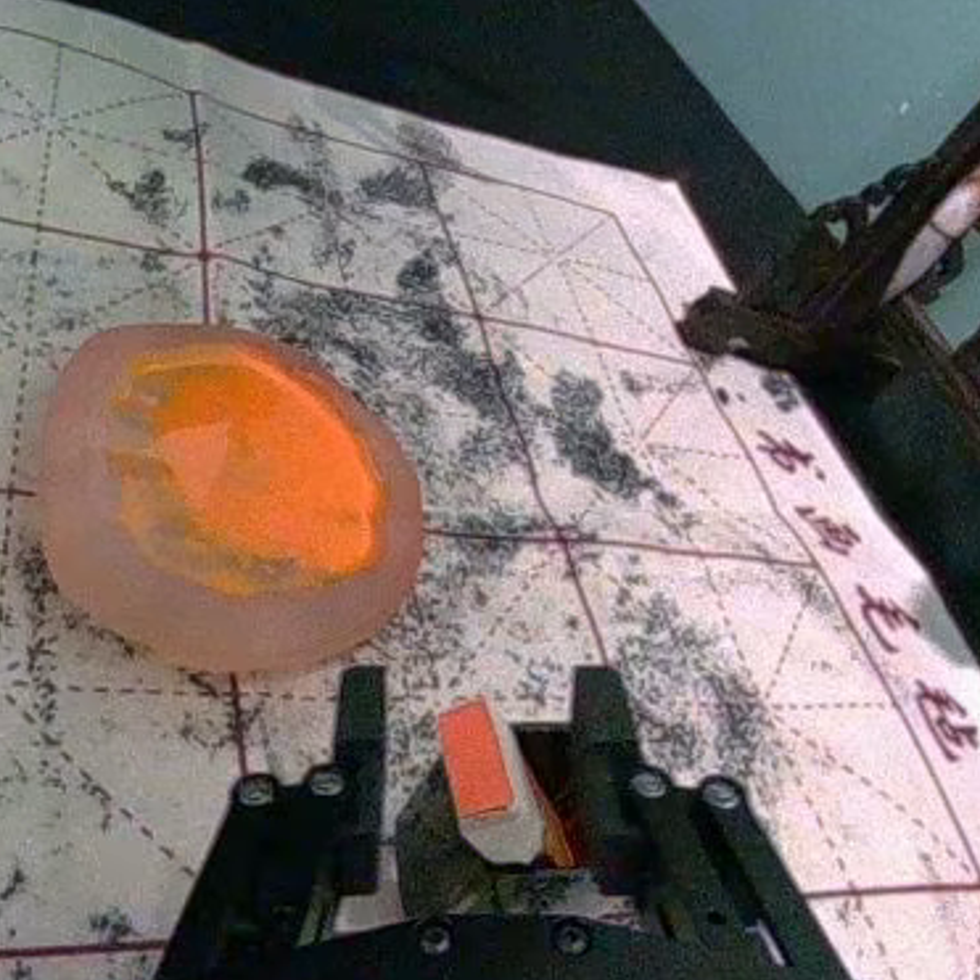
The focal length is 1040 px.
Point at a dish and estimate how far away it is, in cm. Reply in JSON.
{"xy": [96, 600], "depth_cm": 21.6}
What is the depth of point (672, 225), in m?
0.494
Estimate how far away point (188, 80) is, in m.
0.402
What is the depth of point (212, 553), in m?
0.229
